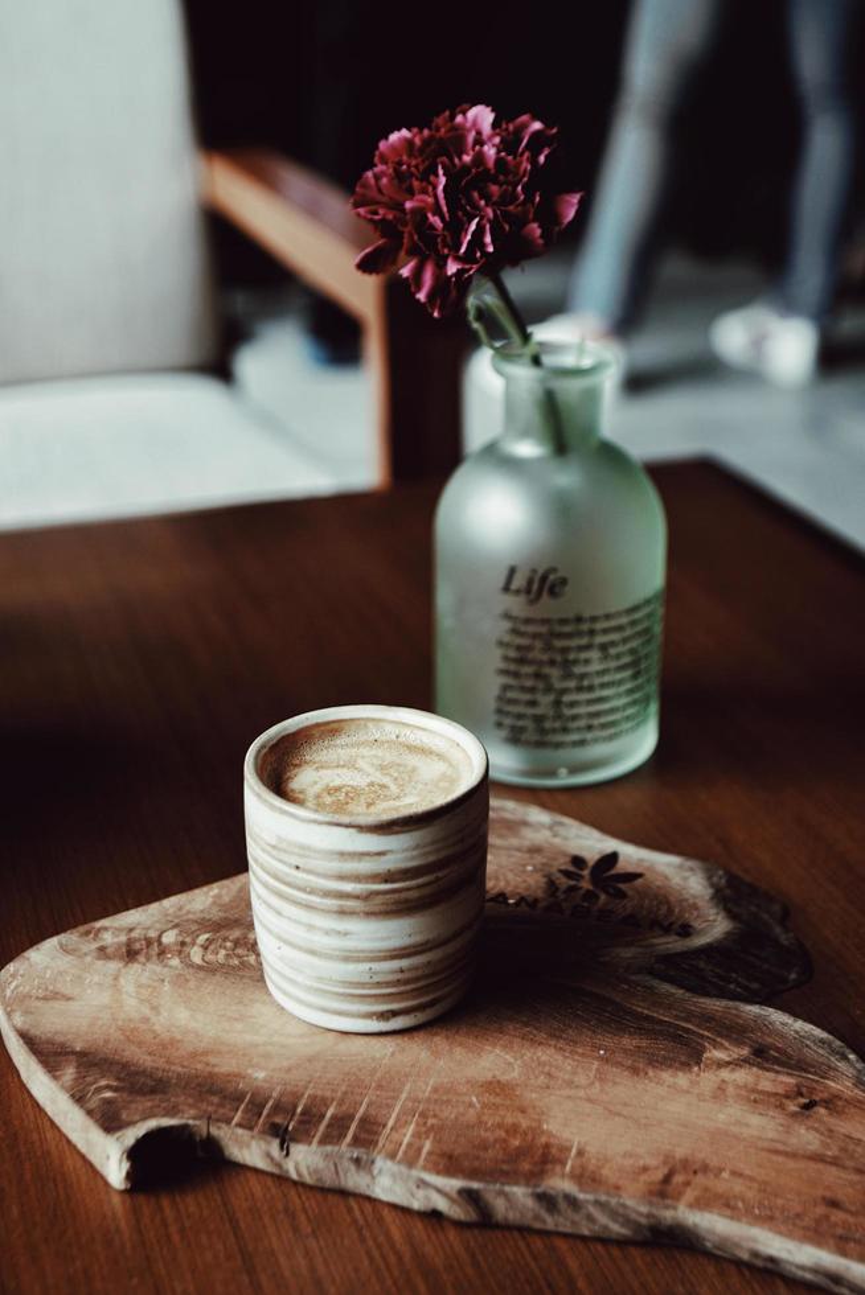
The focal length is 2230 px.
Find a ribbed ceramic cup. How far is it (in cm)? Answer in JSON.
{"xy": [368, 891], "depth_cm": 68.7}
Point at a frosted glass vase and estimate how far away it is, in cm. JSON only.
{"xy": [550, 584], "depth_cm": 84.8}
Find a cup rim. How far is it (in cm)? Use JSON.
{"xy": [365, 712], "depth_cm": 75.4}
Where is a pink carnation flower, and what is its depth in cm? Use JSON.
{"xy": [460, 202], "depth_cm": 75.2}
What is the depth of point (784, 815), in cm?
85.8
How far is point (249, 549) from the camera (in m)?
1.10
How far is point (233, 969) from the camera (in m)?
0.75
